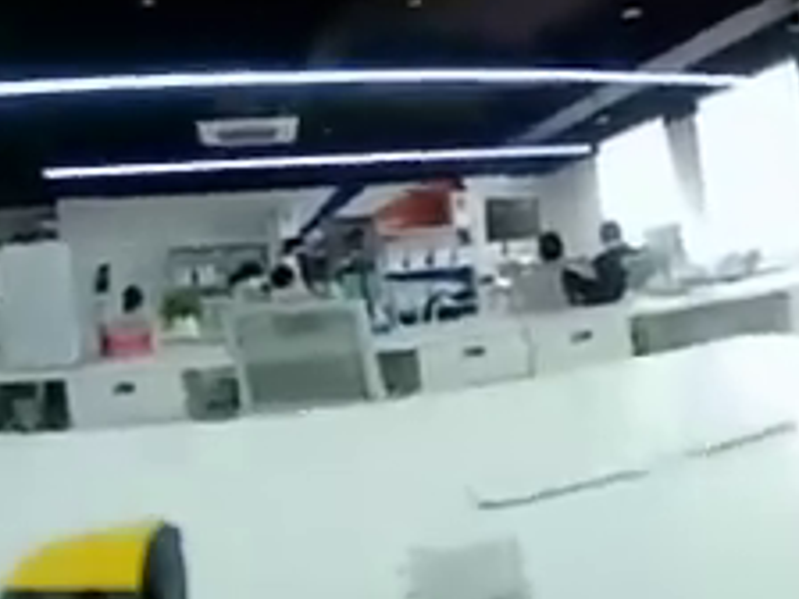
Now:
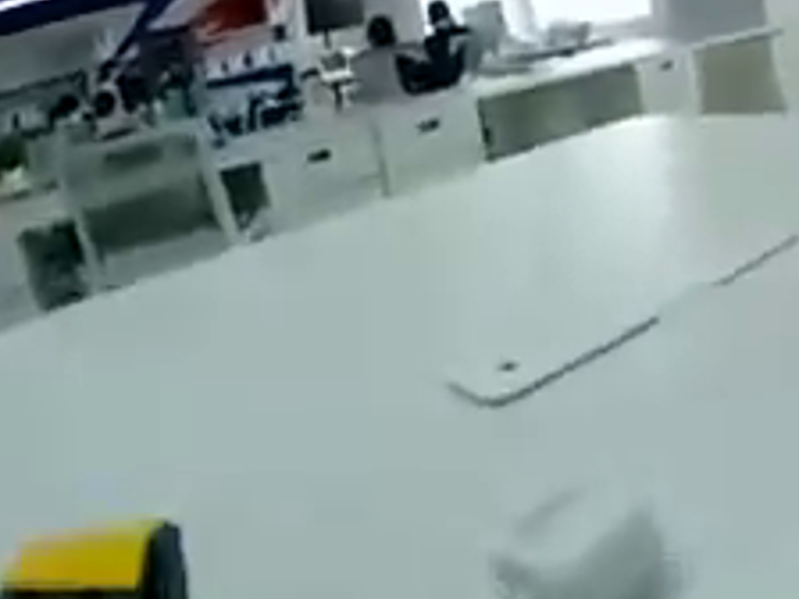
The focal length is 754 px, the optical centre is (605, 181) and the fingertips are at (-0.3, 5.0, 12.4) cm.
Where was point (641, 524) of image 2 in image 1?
[512, 547]
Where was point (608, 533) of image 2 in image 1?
[485, 541]
